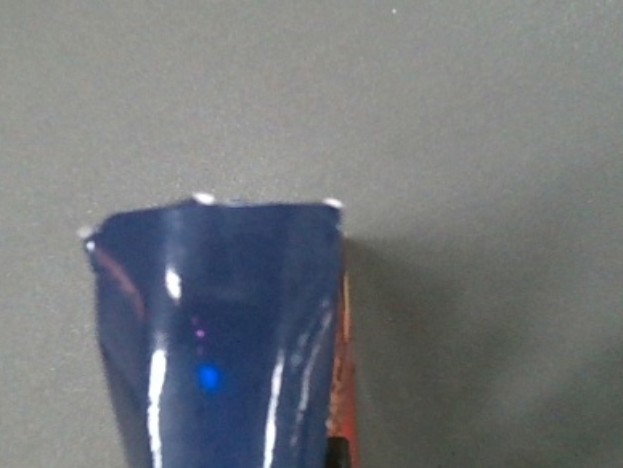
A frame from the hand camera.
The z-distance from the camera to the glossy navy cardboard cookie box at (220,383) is 10 centimetres.
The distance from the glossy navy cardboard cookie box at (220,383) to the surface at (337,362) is 9 centimetres.
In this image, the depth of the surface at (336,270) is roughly 12 centimetres.
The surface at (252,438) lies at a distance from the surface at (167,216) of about 4 centimetres.
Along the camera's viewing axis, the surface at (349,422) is 21 centimetres out.
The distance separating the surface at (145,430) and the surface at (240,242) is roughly 3 centimetres.
